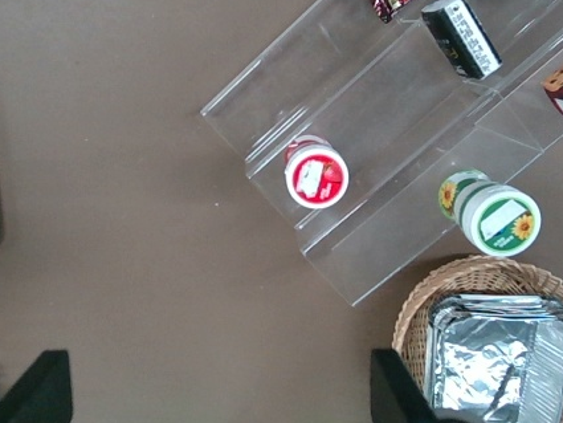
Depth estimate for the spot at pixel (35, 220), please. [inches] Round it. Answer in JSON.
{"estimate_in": 25}
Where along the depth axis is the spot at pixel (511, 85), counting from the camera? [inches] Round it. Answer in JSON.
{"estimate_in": 21}
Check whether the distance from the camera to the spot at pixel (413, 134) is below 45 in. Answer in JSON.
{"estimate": true}
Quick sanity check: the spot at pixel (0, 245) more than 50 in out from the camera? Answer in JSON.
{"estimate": false}
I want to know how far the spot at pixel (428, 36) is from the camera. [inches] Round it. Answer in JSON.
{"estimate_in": 22}
